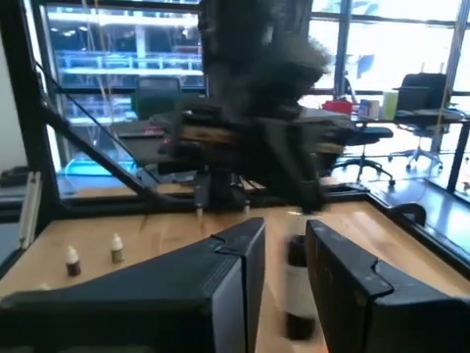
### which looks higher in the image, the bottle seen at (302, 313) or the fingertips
The fingertips.

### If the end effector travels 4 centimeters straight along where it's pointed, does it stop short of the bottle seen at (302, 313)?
Yep.

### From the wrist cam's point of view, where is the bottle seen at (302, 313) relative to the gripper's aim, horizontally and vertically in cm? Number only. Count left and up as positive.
(-1.8, -10.7)

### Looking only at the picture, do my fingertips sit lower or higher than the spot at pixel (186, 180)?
Lower.

